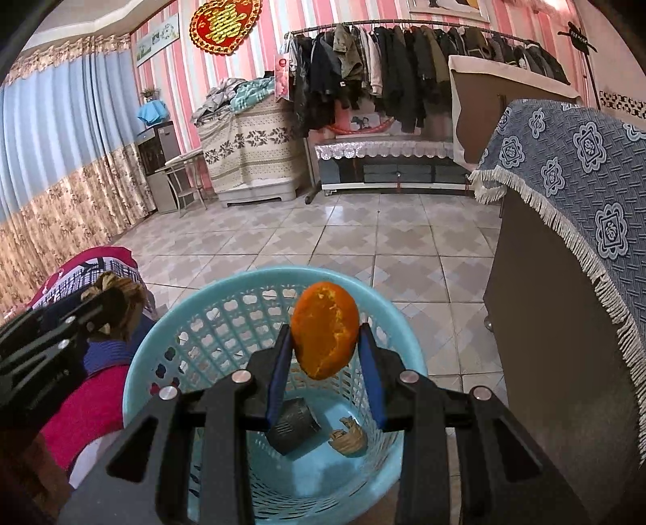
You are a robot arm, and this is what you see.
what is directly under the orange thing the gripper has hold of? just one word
basket
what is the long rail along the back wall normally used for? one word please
hanging
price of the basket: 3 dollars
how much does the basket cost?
3 dollars
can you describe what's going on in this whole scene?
a gripper is holding an orange item above a light blue plastic basket that has a couple of small things in it. the room has a tiled floor, pink striped walls, long curtains and a rack full of mostly dark clothes. there's also a patterned cloth with a fringe draped over something on the right.
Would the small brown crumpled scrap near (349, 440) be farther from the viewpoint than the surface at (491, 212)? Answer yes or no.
no
